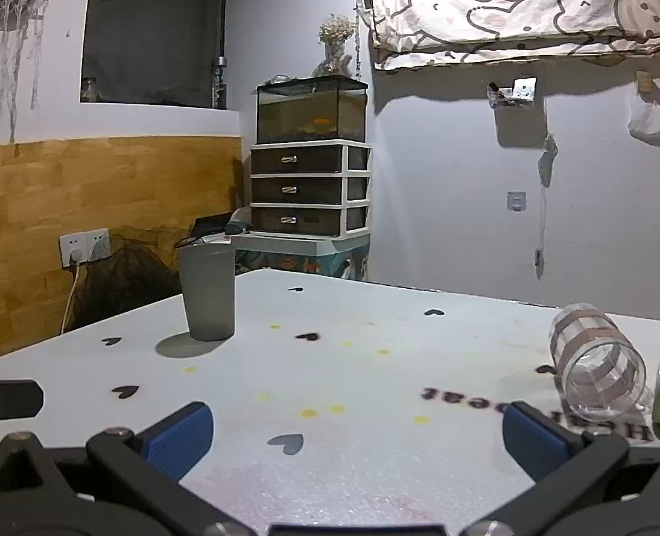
[request] I need the actual distance from the surface at <420, 192> to the surface at <407, 444>, not the on-screen one.
[reply] 44.3 in
[request] What's the distance between the surface at <601, 268> and the surface at <75, 203>?
[reply] 59.0 in
[request] Is the surface at <420, 192> more in the foreground than the surface at <75, 203>? Return a boolean.
[reply] false
[request] how far is it the surface at <297, 460> to the surface at <435, 215>
[reply] 44.9 in
